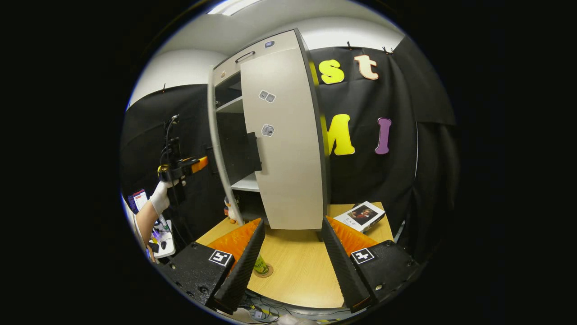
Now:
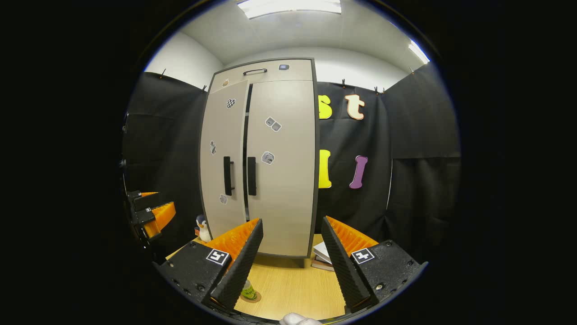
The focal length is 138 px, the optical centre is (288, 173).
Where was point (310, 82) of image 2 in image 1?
[297, 50]
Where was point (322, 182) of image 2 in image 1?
[342, 148]
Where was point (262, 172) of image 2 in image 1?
[265, 145]
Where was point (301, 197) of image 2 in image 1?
[309, 168]
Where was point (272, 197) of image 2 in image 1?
[280, 171]
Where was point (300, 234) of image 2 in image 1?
[312, 209]
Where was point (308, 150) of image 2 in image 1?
[306, 116]
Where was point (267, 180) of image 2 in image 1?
[271, 152]
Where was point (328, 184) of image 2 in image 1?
[351, 150]
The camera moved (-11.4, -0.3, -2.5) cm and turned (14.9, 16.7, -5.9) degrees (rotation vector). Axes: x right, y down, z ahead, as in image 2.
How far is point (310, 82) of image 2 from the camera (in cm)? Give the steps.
In image 1: (297, 50)
Lens distortion: too large to triangulate
Estimated depth ≈ 41.4 cm
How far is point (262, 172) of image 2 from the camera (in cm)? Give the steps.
In image 1: (265, 145)
Lens distortion: small
Without the rotation = (265, 145) rotated by (-14.9, -16.7, 5.9) degrees = (223, 176)
Shift in x = 223 − 262 = -39 px
Pixels from centre = 223 − 288 = -65 px
Depth = (focal length × move right − pixels from centre × move ahead) ÷ shift = (138 × (-11.4) − (-65) × (-2.5)) ÷ (-39) = (-1573.2 − 162.5) ÷ (-39) = -1735.7 ÷ (-39) = 44.5 cm
